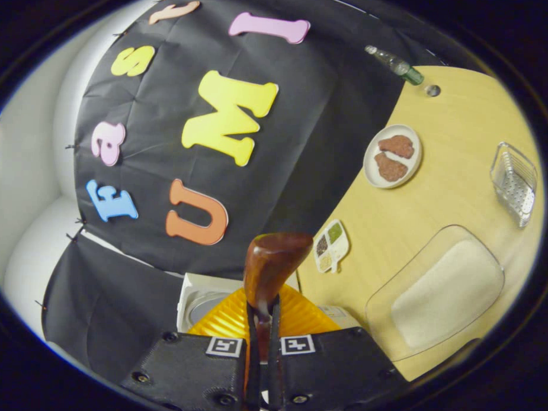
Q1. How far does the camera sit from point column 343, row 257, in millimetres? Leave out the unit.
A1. 527

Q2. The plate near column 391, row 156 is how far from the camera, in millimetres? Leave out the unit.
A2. 438

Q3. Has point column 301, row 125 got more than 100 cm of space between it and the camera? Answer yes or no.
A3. no

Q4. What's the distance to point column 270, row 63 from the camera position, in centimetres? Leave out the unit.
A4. 47.1

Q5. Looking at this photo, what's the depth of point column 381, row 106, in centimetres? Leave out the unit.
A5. 51.2

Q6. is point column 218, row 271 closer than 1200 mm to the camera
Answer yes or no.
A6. yes

